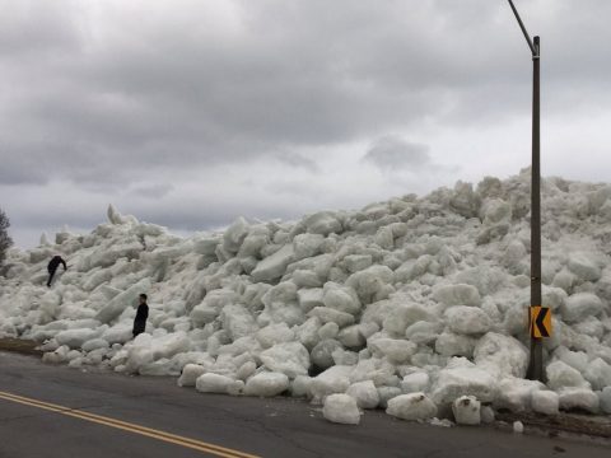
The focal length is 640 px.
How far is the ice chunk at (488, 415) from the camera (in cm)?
1025.0
